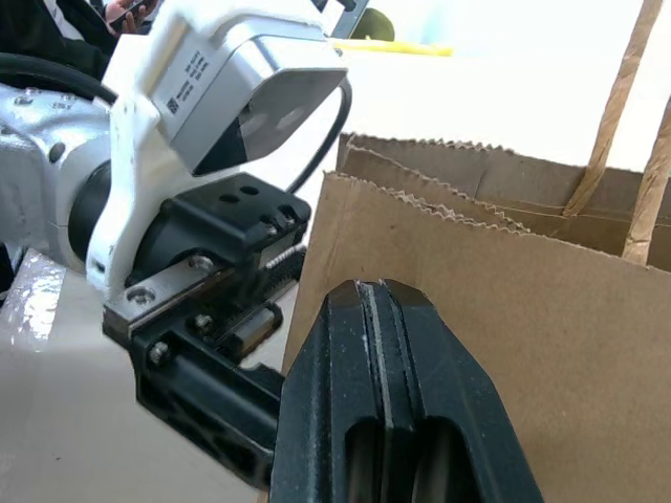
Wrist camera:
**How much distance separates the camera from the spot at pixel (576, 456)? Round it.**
10 cm

